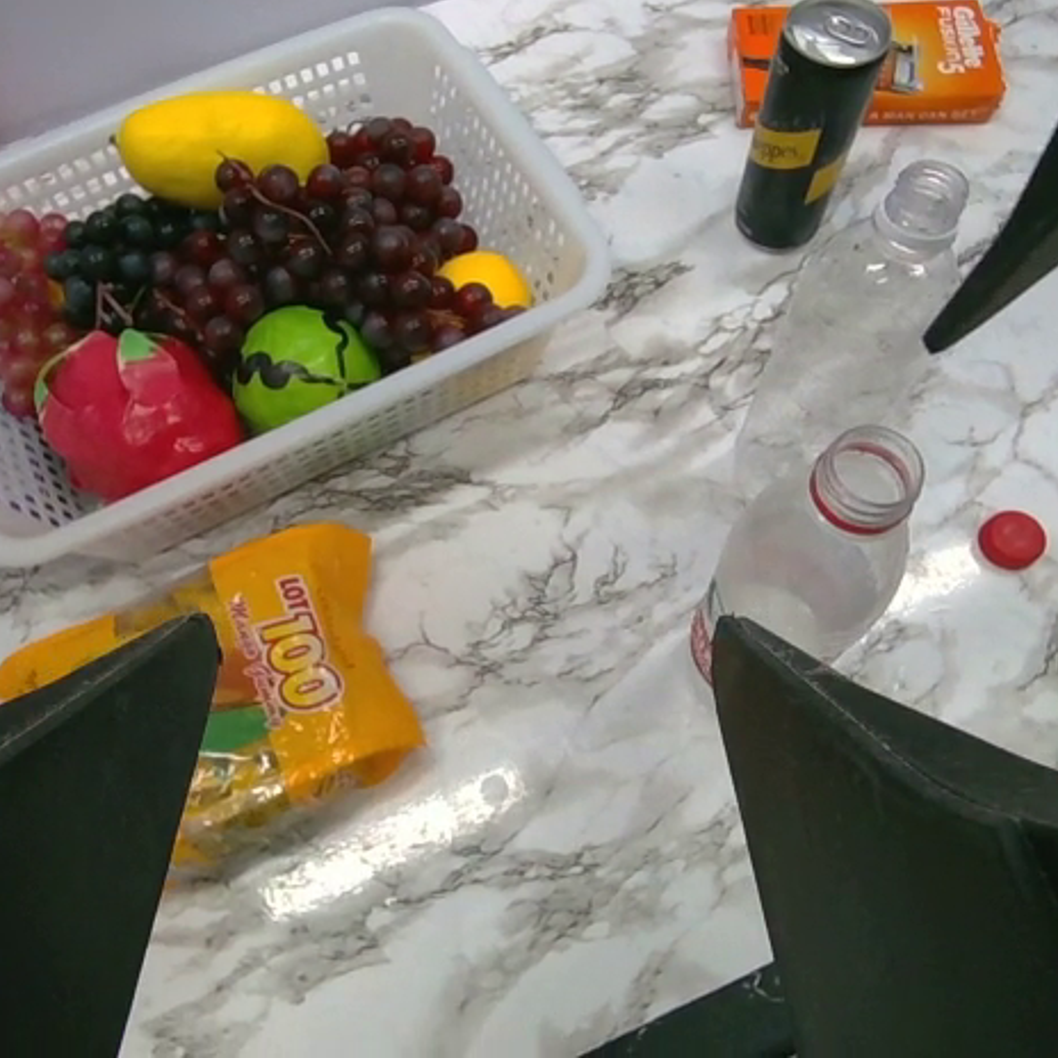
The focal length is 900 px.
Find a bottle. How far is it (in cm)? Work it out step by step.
Position in the image: (812, 566)
Edge pixels: (735, 527), (892, 595)
Size in pixels = √((892 − 735)² + (595 − 527)²) = 171 px
Real size ≈ 5.7 cm
Distance from the camera = focal length × real size ÷ size in pixels = 900 × 5.7 ÷ 171 = 30.0 cm
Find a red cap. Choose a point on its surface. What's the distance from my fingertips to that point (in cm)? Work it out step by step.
Where the fingertips would meet: pixel (458, 634), depth ≈ 14.9 cm
Red cap: pixel (1008, 539), depth ≈ 48.0 cm
Ahead = object depth − fingertip depth = 48.0 − 14.9 = 33.1 cm
Right of the fingertips ≈ 28.4 cm
Down from the fingertips ≈ -0.9 cm
Straight-line distance = √(ahead² + right² + down²) = √(33.1² + 28.4² + (-0.9)²) = 43.6 cm
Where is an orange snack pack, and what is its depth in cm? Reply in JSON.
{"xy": [942, 67], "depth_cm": 61.7}
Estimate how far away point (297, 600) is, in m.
0.428
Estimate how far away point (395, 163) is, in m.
0.544
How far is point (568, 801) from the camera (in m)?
0.447
